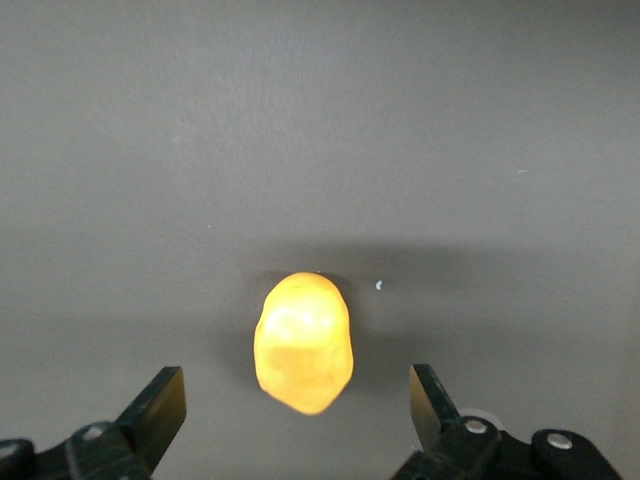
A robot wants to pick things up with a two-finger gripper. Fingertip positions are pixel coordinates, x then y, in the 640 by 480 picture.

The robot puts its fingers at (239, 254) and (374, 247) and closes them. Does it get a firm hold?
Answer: No

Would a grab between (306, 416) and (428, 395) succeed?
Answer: No

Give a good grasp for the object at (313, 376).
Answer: [[242, 336], [367, 337]]

